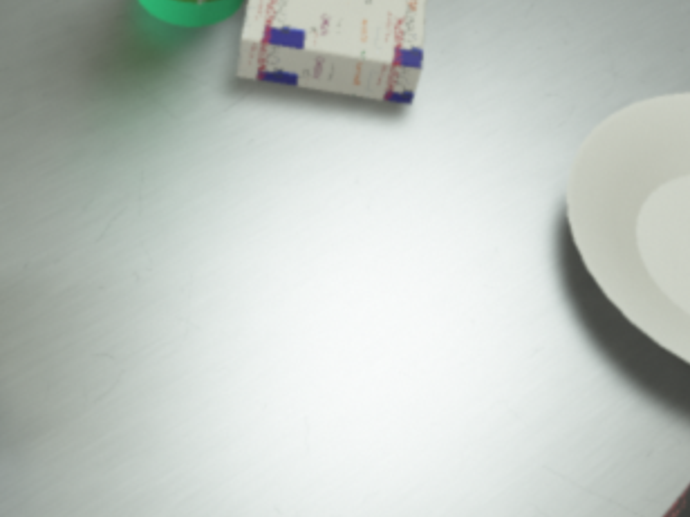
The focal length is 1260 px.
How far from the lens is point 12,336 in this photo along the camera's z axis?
473 mm

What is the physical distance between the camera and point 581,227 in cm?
52.7

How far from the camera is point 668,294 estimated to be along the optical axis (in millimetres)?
532

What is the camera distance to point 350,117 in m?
0.570
